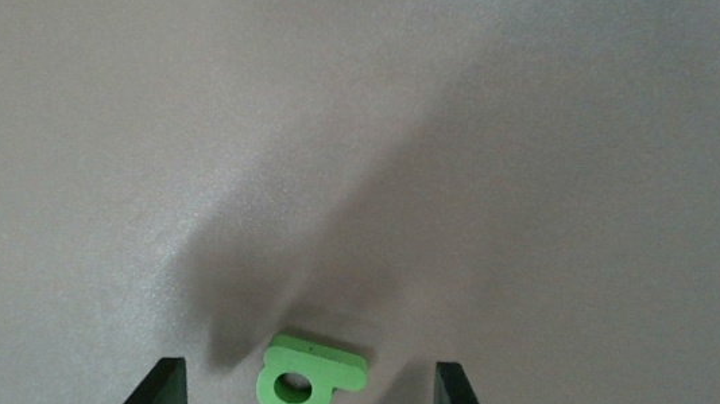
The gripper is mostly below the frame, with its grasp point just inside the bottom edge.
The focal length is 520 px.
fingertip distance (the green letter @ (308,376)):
0.007 meters
